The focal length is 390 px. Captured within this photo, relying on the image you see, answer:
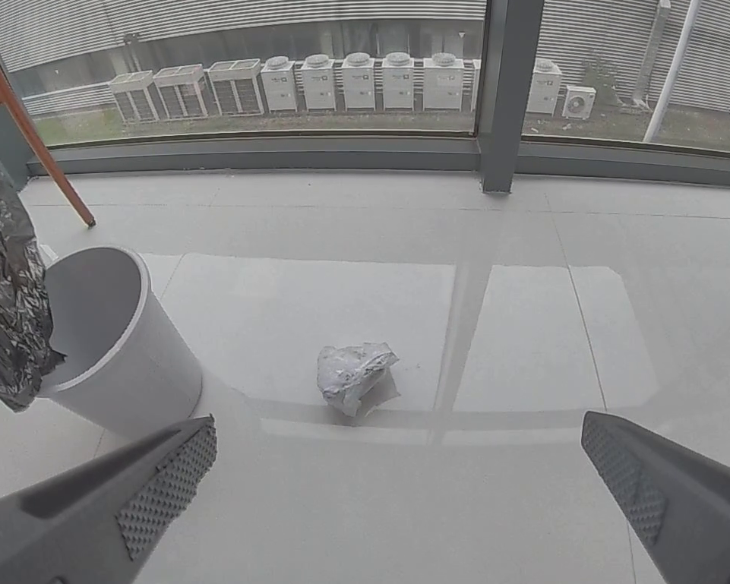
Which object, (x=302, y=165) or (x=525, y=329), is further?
(x=302, y=165)

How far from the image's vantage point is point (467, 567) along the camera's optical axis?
445 millimetres

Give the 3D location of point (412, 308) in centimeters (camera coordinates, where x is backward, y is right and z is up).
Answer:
(-68.6, 8.3, -3.0)

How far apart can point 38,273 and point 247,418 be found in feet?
1.157

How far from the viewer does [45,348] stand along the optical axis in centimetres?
36.9

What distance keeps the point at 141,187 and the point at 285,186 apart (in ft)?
1.369

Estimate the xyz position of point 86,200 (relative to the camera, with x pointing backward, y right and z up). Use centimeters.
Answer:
(-96.2, -78.6, 22.8)

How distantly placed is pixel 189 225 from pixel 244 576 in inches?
27.52

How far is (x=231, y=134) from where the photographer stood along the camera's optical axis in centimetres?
98.1

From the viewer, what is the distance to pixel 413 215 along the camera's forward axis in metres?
0.824

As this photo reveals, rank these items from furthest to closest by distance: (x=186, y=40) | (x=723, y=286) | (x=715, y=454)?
(x=186, y=40), (x=723, y=286), (x=715, y=454)

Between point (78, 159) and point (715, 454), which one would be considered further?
point (78, 159)

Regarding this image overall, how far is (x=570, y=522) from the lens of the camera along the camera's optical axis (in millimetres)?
457

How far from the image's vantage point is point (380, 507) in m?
0.503

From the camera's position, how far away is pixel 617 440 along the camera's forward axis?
7.9 cm

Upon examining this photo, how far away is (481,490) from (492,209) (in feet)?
1.834

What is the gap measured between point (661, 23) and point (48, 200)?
5.530 ft

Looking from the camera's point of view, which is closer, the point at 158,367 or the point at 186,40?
the point at 158,367

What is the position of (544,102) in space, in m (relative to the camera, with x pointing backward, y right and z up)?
(-0.808, 0.426, 0.443)

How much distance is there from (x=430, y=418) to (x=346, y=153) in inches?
24.76

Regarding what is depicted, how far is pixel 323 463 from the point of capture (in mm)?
545

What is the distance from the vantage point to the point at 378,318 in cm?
68.1

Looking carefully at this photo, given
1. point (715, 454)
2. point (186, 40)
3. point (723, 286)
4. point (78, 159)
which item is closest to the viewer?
point (715, 454)
